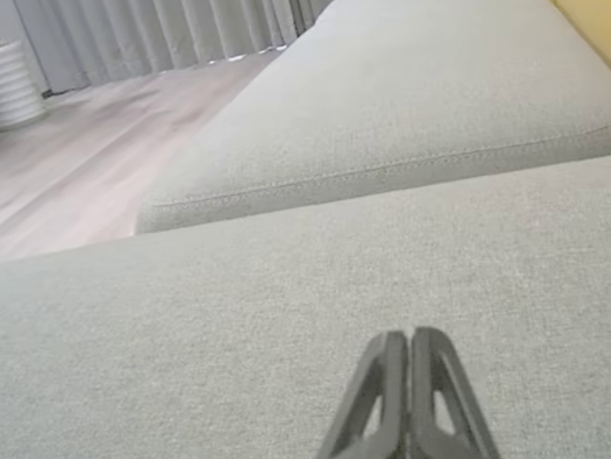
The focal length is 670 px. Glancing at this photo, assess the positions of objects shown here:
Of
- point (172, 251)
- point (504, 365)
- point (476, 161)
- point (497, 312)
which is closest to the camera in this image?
point (504, 365)

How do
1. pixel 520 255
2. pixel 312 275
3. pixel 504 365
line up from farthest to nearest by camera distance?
pixel 312 275, pixel 520 255, pixel 504 365

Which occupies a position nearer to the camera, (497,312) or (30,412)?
(497,312)

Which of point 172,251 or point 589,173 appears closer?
point 589,173

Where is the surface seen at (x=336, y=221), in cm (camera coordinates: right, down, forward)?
(2.1, -0.5, 44.3)

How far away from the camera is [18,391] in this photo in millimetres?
343

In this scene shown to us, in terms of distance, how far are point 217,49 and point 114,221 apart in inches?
95.75

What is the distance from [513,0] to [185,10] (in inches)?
120.11

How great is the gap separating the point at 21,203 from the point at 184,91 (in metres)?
1.32

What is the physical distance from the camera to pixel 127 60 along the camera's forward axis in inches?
164.73

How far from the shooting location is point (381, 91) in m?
0.78

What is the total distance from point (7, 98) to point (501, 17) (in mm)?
2980

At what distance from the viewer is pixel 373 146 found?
0.68 meters

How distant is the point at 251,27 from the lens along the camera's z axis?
395.8 centimetres

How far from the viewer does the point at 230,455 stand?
0.25 m

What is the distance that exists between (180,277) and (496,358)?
8.83 inches

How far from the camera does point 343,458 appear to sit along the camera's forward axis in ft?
0.25

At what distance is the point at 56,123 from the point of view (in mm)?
3424

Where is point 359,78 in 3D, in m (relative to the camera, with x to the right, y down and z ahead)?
(0.069, -0.185, 0.848)

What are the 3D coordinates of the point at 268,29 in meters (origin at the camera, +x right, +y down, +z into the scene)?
(-0.189, -1.108, 3.933)

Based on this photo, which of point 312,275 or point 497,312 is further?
point 312,275

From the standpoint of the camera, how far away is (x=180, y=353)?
1.084 ft

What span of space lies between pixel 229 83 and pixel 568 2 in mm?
2289
